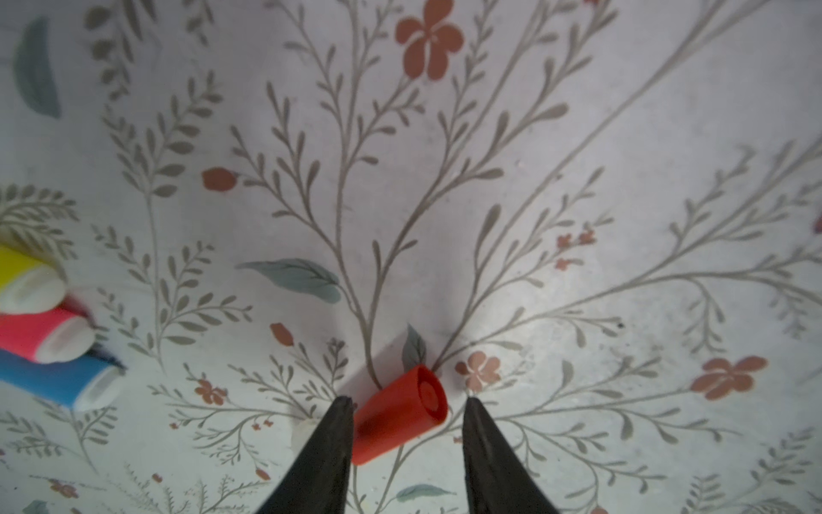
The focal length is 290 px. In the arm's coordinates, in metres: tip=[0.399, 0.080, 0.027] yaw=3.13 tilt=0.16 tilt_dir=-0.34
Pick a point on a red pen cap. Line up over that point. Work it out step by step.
Red pen cap: at (400, 413)
Spot straight below the gripper: (405, 413)
Error right in the image ~ -0.001 m
Error up in the image ~ 0.004 m
Image right, in the arm's axes = (cos(yaw), sin(yaw)) = (cos(3.13), sin(3.13)) = (-1.000, 0.012)
Image up, in the arm's axes = (-sin(yaw), cos(yaw)) = (-0.012, -1.000)
Move = error right * image right + error up * image up = -0.001 * (-1.000, 0.012) + 0.004 * (-0.012, -1.000) = (0.001, -0.004) m
Goal = tip + move = (0.399, 0.080) + (0.001, -0.004) = (0.400, 0.076) m
Length of the move = sqrt(0.001**2 + (-0.004)**2) = 0.004 m
Lined up already (within 0.02 m)? 0.004 < 0.02, so yes
